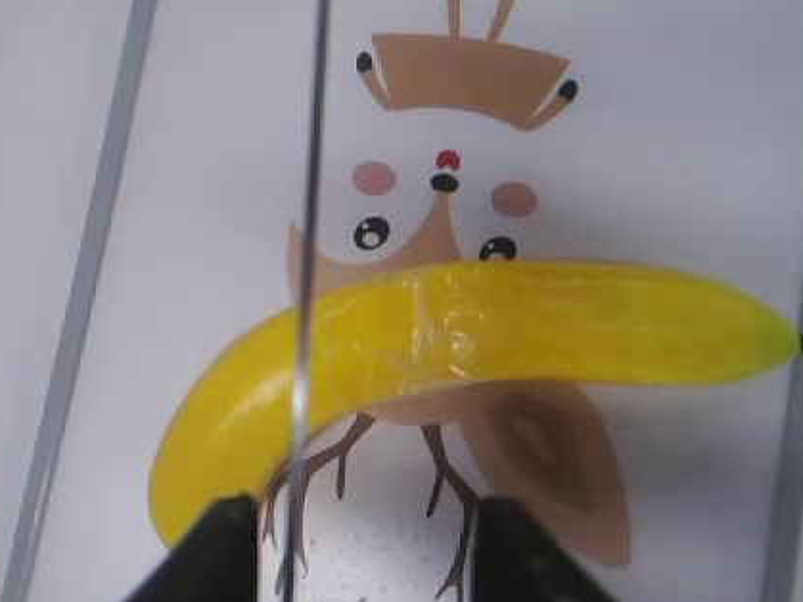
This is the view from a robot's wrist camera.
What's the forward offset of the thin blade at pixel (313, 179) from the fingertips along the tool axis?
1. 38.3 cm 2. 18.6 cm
2
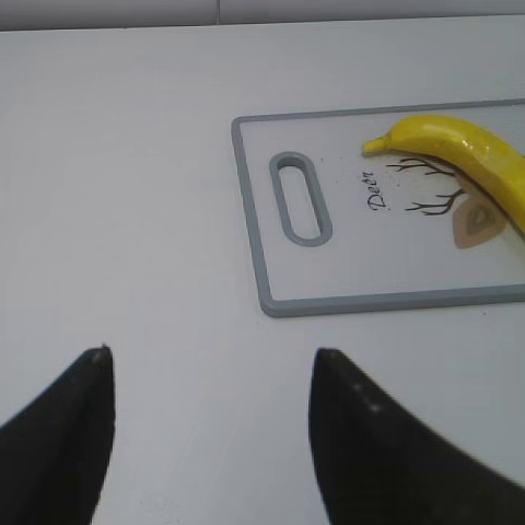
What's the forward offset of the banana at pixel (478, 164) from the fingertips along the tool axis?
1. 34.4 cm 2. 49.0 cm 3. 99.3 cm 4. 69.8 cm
1
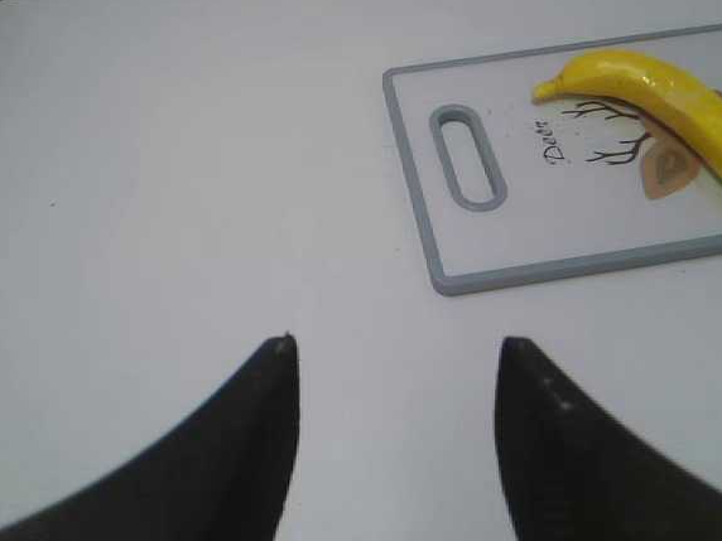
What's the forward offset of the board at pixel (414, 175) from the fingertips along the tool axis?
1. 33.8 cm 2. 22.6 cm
1
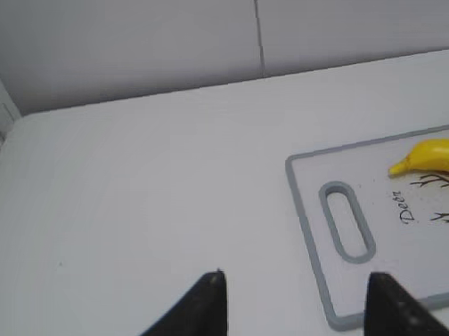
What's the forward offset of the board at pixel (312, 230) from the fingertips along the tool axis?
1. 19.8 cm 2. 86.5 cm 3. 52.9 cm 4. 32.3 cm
4
